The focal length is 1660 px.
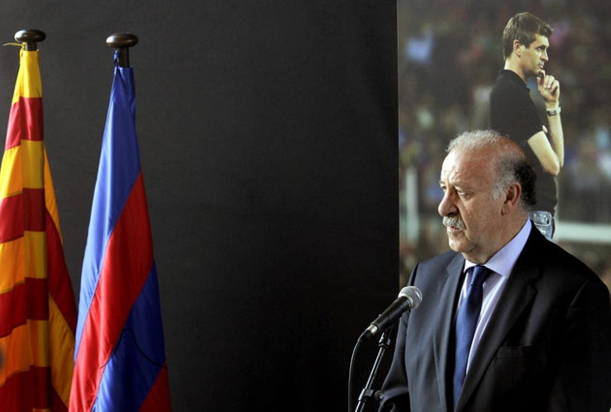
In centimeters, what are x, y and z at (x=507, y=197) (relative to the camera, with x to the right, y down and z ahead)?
(53, -2, 435)

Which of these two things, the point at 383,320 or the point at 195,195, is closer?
the point at 383,320

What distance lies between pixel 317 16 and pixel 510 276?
2.31 metres

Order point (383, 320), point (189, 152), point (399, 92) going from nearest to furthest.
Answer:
1. point (383, 320)
2. point (399, 92)
3. point (189, 152)

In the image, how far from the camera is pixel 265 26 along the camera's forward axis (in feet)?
21.6

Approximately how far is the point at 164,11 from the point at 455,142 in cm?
290

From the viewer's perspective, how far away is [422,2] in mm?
5695

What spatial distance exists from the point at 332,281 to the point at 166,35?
1.46m

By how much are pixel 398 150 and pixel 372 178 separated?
0.84ft

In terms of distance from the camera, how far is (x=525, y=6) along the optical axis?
17.1 ft

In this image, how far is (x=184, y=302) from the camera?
23.7ft

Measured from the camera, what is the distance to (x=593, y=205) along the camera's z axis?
16.5 feet

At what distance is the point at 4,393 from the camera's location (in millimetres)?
6340

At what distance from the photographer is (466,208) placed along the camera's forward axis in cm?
432

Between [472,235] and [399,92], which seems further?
[399,92]

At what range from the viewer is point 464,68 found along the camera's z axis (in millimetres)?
5535

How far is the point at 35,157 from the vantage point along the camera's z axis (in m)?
6.50

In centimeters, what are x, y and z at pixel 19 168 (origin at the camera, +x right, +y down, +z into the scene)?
(-112, -15, 649)

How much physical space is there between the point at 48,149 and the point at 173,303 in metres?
1.08

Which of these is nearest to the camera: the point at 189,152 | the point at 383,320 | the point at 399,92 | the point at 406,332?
the point at 383,320

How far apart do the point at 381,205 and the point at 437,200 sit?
0.46m

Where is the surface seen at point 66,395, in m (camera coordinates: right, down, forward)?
(-0.94, 0.75, 6.52)

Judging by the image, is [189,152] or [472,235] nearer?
[472,235]
